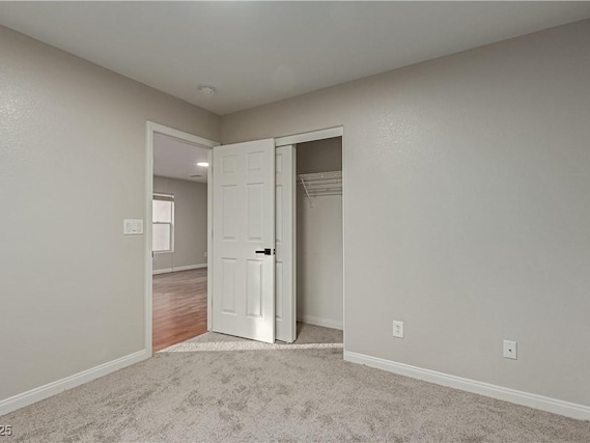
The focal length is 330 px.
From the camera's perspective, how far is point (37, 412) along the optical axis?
198cm

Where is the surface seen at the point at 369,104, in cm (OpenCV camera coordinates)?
(62, -98, 275)

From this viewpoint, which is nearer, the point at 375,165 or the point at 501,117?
the point at 501,117

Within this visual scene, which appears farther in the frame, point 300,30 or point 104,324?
point 104,324

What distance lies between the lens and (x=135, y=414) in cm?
197

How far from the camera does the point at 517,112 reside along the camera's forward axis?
7.22 feet

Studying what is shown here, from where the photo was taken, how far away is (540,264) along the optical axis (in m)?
2.12

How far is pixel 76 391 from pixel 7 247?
3.58ft

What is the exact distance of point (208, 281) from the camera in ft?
12.0

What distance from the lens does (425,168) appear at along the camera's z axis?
98.5 inches

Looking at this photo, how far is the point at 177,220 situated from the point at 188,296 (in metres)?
3.56

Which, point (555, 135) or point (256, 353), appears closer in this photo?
point (555, 135)

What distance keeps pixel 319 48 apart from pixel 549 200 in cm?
181

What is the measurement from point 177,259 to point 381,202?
23.0 feet

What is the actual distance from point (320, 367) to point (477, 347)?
1.16 m

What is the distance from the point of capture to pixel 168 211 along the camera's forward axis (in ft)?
27.2

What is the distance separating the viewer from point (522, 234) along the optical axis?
7.13 ft

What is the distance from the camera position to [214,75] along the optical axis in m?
2.69

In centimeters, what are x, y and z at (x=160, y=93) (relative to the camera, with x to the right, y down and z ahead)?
(-125, -118, 298)

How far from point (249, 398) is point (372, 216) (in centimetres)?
165

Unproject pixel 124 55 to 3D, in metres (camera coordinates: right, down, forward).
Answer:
(-1.25, -1.22, 2.35)
